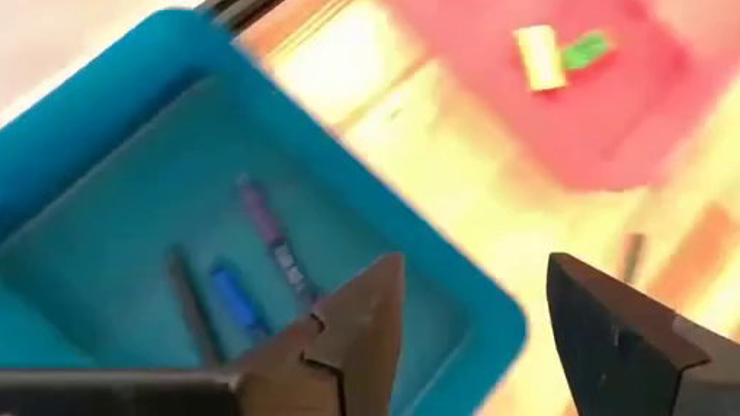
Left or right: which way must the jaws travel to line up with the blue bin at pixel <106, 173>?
left

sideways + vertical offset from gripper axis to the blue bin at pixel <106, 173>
left by 20.8 cm and down by 2.7 cm

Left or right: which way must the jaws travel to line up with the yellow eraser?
right

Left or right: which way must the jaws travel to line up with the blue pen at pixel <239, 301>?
left

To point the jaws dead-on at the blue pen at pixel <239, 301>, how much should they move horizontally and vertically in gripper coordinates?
left by 12.8 cm and down by 9.7 cm

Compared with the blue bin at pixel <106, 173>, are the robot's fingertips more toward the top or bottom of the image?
bottom

